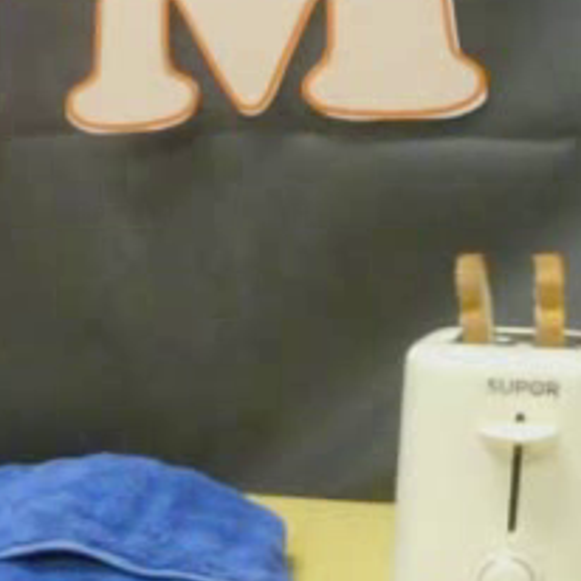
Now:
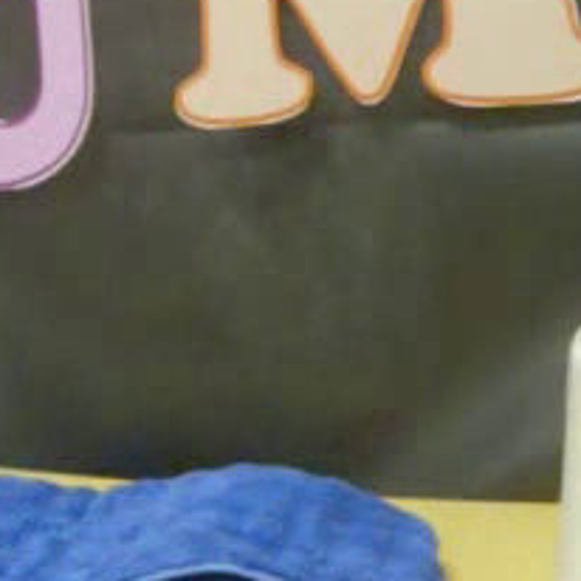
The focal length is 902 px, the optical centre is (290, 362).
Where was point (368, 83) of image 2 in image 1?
[250, 94]
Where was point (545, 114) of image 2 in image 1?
[420, 128]
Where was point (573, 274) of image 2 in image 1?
[433, 283]
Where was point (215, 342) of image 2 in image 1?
[93, 340]
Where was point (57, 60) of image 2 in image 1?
out of view
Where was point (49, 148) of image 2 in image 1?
out of view
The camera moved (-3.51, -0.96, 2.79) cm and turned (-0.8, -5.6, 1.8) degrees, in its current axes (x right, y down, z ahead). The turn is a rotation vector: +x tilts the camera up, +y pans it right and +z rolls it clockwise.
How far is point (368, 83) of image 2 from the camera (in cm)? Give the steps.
Match in image 1: (250, 94)
Lens distortion: too large to triangulate
Depth ≈ 72.6 cm
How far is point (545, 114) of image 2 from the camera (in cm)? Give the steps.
Match in image 1: (420, 128)
Lens distortion: too large to triangulate
Depth ≈ 69.5 cm
